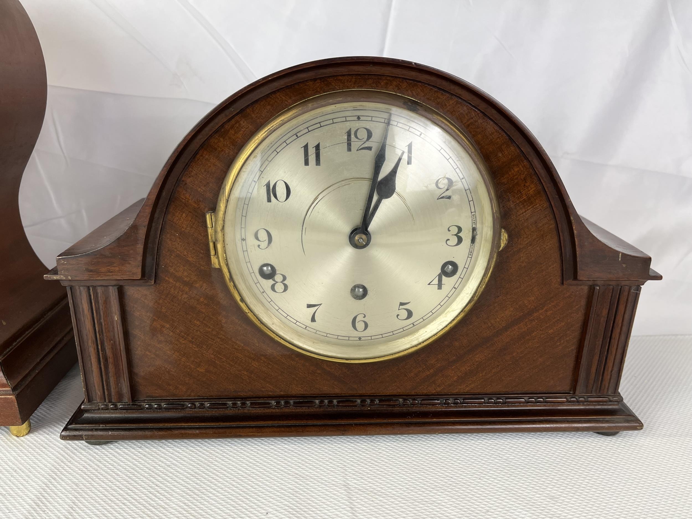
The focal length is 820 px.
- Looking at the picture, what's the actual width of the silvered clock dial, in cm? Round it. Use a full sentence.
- The silvered clock dial is approximately 18cm in width.
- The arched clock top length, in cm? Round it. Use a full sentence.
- Lengthwise, the arched clock top comes in at around 37cm.
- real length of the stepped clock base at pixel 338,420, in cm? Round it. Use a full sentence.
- The estimate for the length of the stepped clock base at pixel 338,420 is 39cm.
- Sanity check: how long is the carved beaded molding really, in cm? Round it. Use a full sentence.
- The longest visible dimension of the carved beaded molding is 37cm.
